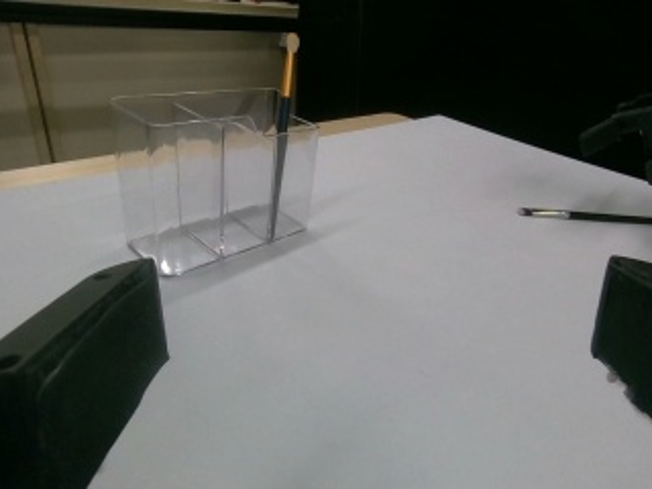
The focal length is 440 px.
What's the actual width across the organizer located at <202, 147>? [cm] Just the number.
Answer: 13.1
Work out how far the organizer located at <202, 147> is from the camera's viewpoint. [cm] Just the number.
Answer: 26.2
